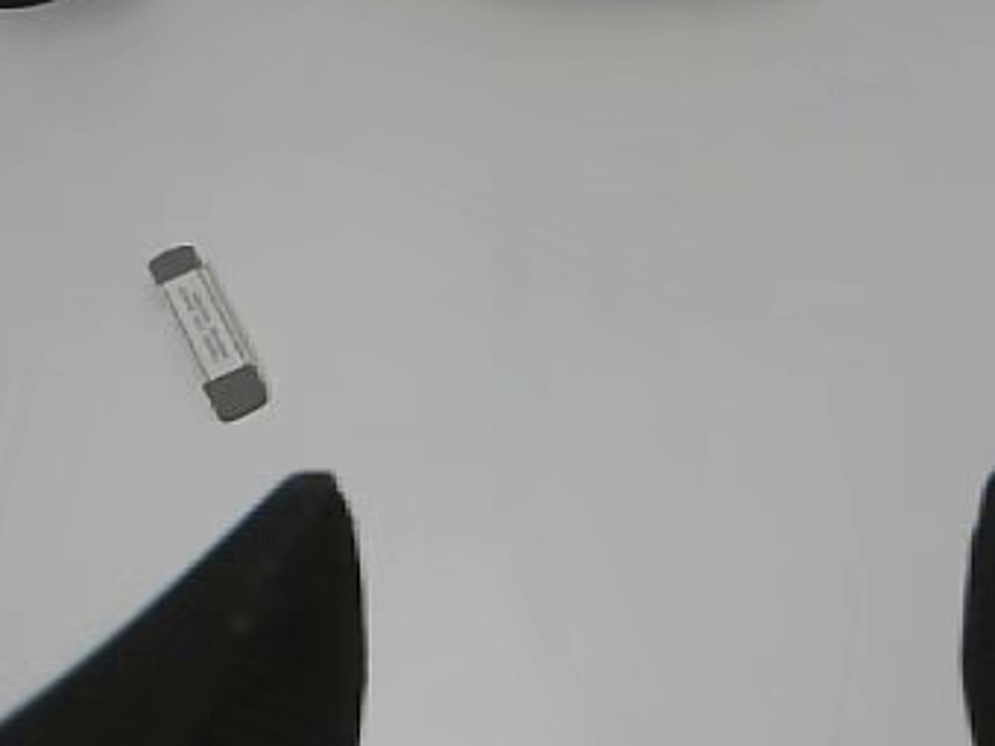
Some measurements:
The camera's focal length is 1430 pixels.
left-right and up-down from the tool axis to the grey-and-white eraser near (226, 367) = left: 13cm, down: 13cm
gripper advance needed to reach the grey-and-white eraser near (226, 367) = 28cm
